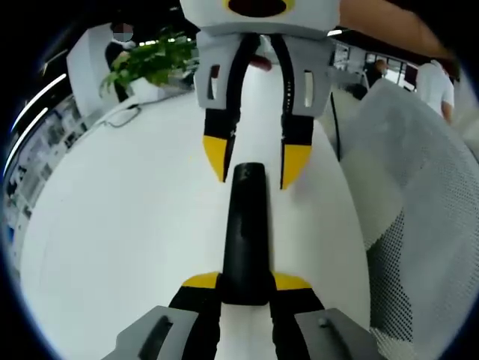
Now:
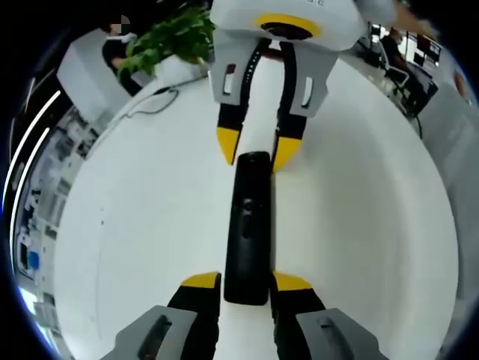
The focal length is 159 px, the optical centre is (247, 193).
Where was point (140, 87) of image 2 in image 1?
[127, 96]
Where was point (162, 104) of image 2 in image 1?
[126, 119]
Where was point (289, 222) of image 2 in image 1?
[133, 209]
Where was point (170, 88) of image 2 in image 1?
[138, 105]
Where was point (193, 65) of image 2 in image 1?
[158, 88]
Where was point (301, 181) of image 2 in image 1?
[153, 185]
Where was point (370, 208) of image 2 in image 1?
[192, 211]
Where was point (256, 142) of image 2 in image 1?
[149, 157]
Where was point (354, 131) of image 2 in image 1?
hidden
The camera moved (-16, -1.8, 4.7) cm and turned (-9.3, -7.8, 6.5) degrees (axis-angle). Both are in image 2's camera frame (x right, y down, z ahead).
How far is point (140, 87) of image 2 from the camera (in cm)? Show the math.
Match in image 1: (127, 96)
Lens distortion: too large to triangulate
Depth ≈ 78.6 cm
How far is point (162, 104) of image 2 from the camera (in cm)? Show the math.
Match in image 1: (126, 119)
Lens distortion: too large to triangulate
Depth ≈ 36.9 cm
